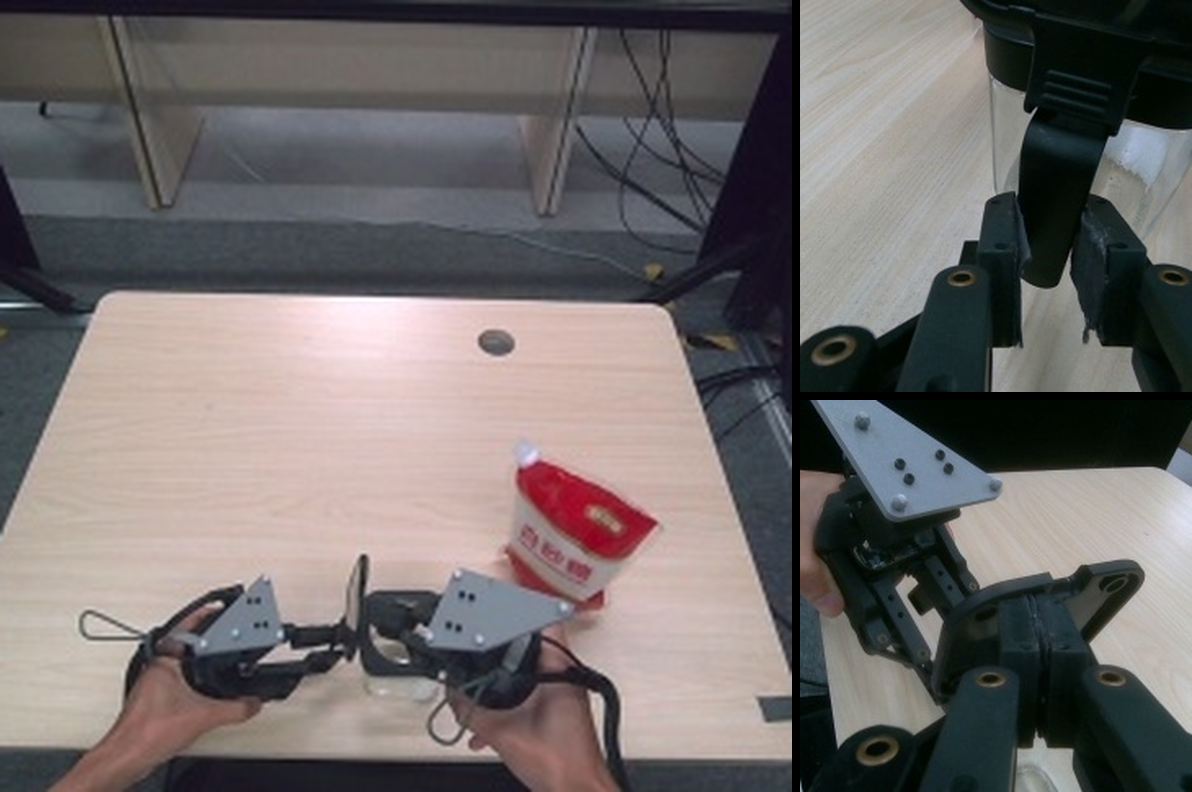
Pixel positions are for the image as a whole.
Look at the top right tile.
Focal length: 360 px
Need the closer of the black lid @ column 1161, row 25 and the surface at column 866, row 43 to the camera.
The black lid @ column 1161, row 25
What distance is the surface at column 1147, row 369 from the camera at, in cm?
~6.7 cm
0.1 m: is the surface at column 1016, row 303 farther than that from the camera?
No
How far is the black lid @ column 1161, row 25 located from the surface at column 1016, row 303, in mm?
~66 mm
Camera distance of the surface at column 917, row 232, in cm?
~15.6 cm
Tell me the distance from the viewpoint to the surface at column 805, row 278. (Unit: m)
~0.144 m
